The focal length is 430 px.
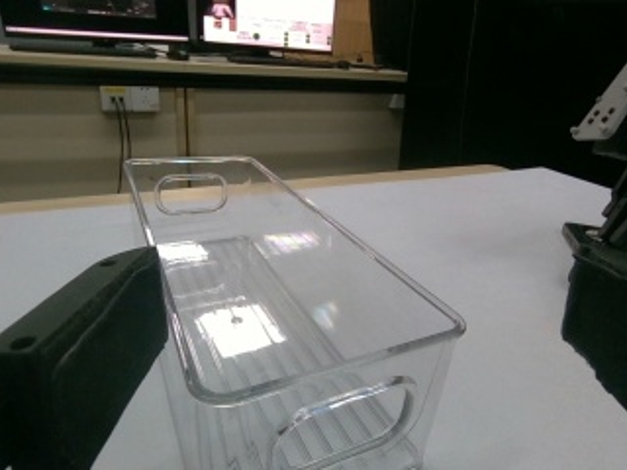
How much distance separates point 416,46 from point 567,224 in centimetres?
115.8

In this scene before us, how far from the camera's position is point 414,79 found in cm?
146.6

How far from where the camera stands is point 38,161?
4.287ft

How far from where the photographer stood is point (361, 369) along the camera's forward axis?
0.139m

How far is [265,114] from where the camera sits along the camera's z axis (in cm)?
165.0

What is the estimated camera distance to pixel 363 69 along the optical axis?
200.9 cm

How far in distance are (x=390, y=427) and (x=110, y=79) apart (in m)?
1.068

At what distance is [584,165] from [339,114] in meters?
0.946

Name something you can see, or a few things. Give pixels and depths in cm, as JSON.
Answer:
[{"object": "bin", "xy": [298, 331], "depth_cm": 26.6}]

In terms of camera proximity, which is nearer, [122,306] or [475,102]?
[122,306]

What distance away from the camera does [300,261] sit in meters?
0.286

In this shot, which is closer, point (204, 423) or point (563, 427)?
point (204, 423)

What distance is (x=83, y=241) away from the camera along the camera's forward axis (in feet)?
1.194

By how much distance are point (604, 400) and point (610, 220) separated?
0.573 ft

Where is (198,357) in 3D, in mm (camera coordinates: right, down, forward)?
(-65, 70, 244)

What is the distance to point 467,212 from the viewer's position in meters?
0.493

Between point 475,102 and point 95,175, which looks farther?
point 475,102

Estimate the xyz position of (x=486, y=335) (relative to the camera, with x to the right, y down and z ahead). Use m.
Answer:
(0.114, 0.066, 0.276)
